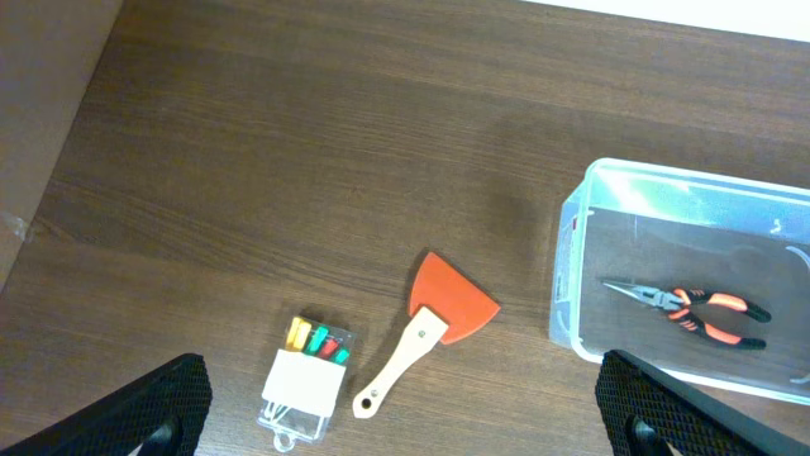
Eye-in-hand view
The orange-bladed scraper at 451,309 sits 351 mm from the gripper's fingertips.
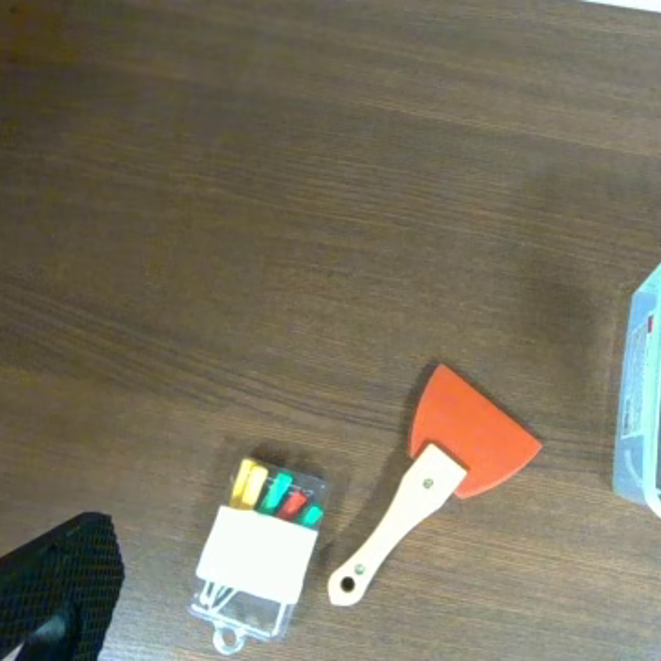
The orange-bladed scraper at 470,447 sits 351 mm from the gripper's fingertips.
